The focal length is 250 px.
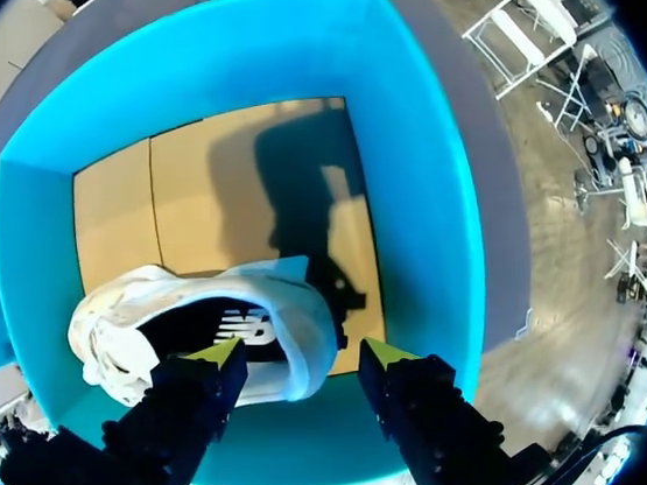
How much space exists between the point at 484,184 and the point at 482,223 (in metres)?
0.047

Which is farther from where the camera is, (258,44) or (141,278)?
(141,278)

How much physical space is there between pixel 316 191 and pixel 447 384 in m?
0.188

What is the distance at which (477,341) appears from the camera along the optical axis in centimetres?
9.4

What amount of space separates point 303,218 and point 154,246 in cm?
15.6

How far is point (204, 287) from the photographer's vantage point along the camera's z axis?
0.430 feet

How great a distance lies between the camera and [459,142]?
90 millimetres

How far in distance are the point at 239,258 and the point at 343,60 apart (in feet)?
0.649

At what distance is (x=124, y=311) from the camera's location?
11.7cm

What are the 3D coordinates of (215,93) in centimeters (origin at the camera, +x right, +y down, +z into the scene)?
(-9.3, -13.2, 17.4)

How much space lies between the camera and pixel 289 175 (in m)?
0.220

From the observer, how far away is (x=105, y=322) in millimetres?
108

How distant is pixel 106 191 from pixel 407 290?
325 millimetres

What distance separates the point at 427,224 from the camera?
0.417 ft

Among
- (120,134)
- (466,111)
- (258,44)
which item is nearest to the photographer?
(258,44)

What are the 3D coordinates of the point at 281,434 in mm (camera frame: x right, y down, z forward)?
(-29, 145, 143)

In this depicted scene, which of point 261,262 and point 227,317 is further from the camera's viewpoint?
point 261,262

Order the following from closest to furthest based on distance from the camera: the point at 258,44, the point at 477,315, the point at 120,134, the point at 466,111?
the point at 477,315
the point at 258,44
the point at 120,134
the point at 466,111

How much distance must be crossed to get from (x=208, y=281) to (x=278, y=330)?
0.195ft

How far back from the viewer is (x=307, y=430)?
146 millimetres

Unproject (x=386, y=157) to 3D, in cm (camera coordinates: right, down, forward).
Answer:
(4.5, -6.0, 16.4)

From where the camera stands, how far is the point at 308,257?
223 mm
